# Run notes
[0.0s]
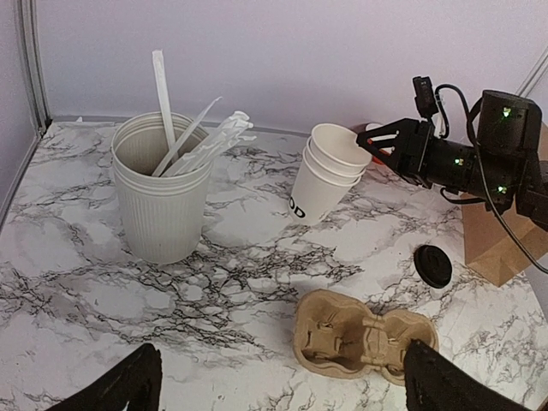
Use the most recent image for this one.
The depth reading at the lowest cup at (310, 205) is 41.6 cm.
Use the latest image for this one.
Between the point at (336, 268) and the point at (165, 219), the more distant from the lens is the point at (336, 268).
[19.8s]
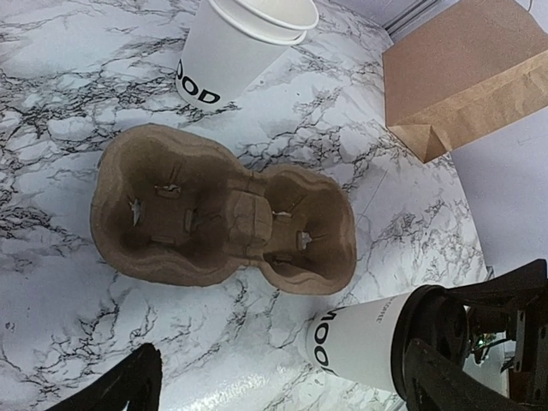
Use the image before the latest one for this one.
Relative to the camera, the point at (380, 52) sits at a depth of 50.9 cm.
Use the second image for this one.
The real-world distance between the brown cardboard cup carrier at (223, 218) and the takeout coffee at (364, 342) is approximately 13.1 cm.
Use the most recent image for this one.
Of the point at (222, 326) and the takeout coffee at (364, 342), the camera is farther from the point at (222, 326).
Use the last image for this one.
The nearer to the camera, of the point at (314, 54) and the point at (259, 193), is the point at (259, 193).
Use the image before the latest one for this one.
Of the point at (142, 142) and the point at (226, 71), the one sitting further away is the point at (226, 71).
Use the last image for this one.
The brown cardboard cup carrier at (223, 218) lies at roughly 19.5 cm from the camera.
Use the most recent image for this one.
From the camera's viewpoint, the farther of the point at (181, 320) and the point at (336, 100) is the point at (336, 100).
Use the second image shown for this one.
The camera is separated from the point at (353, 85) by 42.9 cm.
